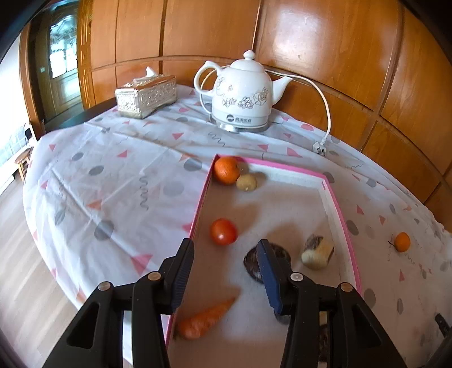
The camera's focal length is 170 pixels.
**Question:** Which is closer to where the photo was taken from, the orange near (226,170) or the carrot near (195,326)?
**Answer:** The carrot, I think.

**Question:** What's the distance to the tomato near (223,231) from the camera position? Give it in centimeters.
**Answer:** Close to 17.0 centimeters.

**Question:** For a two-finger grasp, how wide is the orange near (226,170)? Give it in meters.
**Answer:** Best guess: 0.035 meters.

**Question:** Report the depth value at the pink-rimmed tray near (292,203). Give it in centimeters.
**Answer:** 23.7 centimeters or so.

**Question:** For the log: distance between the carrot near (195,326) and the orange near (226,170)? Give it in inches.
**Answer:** They're about 7.2 inches apart.

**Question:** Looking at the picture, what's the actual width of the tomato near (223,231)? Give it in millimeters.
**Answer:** I'd estimate 27 millimeters.

